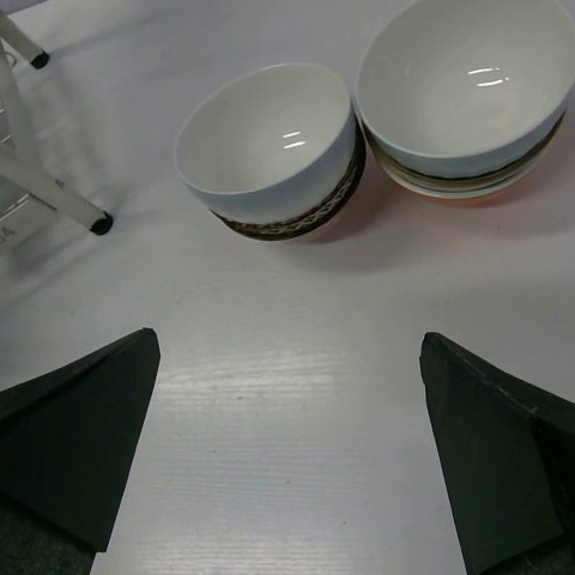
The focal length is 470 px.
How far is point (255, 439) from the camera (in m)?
0.34
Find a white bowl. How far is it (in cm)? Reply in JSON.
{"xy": [465, 83], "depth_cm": 30.0}
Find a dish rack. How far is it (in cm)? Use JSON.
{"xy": [38, 186], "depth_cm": 37.2}
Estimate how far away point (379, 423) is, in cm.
31.4
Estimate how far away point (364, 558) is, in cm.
29.2
